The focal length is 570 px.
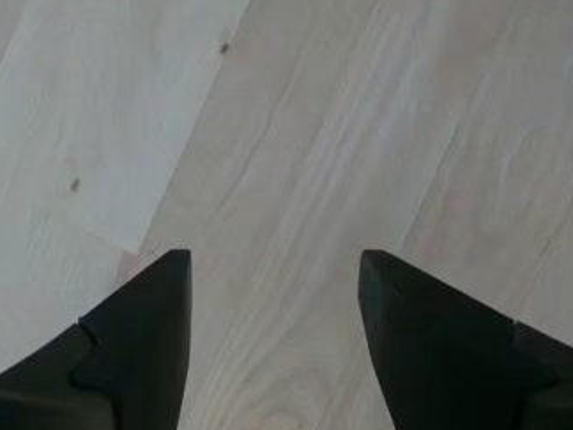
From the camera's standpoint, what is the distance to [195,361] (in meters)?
0.232

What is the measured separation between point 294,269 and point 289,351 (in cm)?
3.2

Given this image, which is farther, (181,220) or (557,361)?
(181,220)

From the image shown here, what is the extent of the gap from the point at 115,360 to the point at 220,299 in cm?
16.7

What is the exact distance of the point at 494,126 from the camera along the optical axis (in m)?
0.217

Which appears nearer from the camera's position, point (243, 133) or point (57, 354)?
point (57, 354)

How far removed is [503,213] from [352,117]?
65mm

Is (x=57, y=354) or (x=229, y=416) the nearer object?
(x=57, y=354)

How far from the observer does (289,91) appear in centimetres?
22.5

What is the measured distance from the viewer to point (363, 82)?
221mm

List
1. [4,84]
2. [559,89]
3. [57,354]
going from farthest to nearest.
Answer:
[4,84]
[559,89]
[57,354]

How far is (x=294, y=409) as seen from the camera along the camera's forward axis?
22.8cm

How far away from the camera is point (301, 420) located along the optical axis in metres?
0.228

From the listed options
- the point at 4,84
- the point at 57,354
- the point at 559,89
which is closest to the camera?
the point at 57,354

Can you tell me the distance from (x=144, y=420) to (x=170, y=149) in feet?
0.557

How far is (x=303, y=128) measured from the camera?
0.224 meters

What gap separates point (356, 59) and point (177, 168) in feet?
0.271

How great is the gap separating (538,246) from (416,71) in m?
0.077

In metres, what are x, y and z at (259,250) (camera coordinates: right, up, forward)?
(-0.011, -0.014, 0.228)

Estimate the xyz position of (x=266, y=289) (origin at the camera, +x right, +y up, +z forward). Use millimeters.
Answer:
(-9, -29, 228)

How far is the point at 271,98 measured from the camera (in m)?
0.225

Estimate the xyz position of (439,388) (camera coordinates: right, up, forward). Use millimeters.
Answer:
(20, -23, 79)

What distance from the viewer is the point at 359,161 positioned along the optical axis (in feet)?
0.730
